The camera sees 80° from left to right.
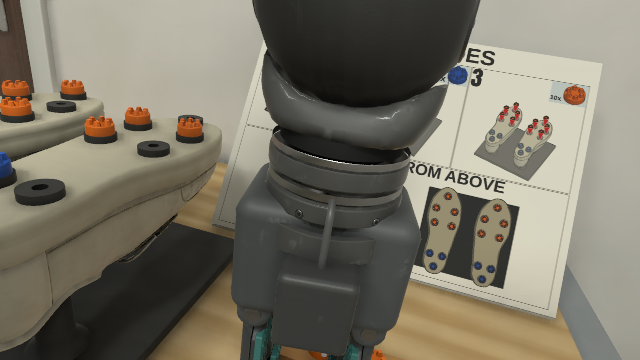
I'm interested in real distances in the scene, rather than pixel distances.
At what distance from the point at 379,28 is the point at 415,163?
1.199 ft

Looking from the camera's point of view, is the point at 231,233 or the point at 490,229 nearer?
the point at 490,229

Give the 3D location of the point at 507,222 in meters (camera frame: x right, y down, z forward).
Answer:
(0.217, 0.049, 0.439)

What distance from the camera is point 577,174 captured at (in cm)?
43.4

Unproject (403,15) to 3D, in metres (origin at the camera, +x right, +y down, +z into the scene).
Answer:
(0.025, -0.049, 0.112)

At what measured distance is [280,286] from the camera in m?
0.145

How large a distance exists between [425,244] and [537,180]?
0.148 m

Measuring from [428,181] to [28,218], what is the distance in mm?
385

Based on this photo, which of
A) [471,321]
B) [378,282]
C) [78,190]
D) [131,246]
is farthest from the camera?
[471,321]

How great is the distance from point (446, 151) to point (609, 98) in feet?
0.840

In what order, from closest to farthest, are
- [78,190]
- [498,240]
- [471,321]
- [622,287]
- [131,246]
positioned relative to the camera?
[78,190] → [131,246] → [471,321] → [498,240] → [622,287]

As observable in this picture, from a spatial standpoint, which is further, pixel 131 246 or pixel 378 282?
pixel 131 246

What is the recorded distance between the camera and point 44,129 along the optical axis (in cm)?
34.6

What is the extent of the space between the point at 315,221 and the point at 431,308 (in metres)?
0.311

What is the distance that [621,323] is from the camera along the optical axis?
62.1 centimetres

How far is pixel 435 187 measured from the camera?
1.502ft

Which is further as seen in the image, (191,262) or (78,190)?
(191,262)

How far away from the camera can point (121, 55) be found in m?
0.693

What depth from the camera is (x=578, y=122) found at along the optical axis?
442 millimetres

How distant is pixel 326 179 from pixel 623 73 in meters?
0.552

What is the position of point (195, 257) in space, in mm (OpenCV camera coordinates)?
(-137, 85, 417)

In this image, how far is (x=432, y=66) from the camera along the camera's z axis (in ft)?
0.421

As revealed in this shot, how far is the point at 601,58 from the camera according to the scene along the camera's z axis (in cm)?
50.2
